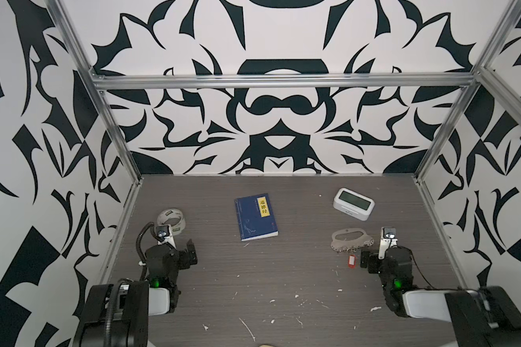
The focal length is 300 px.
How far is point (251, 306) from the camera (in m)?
0.892
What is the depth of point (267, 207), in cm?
110.6
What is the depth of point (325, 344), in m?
0.827
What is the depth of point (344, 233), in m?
1.060
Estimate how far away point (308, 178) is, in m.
1.245
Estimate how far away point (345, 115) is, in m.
1.073
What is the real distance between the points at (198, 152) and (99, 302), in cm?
78.9
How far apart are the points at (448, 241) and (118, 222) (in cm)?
123.5
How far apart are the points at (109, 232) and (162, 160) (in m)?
0.340
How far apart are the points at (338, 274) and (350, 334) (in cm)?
18.3
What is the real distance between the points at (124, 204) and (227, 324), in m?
0.668
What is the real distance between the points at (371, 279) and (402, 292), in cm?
26.1
